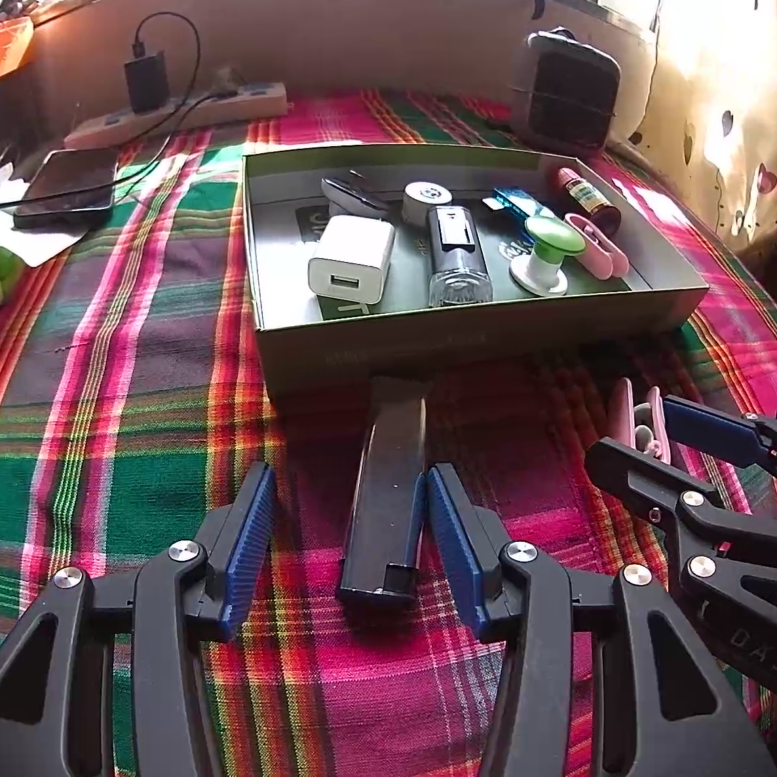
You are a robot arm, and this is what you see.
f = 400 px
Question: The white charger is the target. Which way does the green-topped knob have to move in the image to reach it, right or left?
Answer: left

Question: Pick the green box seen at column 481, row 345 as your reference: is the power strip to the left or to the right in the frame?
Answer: left

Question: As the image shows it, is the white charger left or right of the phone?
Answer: right

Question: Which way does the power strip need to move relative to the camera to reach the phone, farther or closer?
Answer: closer

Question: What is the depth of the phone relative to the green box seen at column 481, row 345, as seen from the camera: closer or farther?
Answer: farther

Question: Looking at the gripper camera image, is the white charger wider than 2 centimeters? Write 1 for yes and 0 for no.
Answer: 1

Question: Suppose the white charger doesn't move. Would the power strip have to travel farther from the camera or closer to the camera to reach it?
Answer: closer

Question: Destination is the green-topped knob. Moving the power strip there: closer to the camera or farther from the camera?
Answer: closer

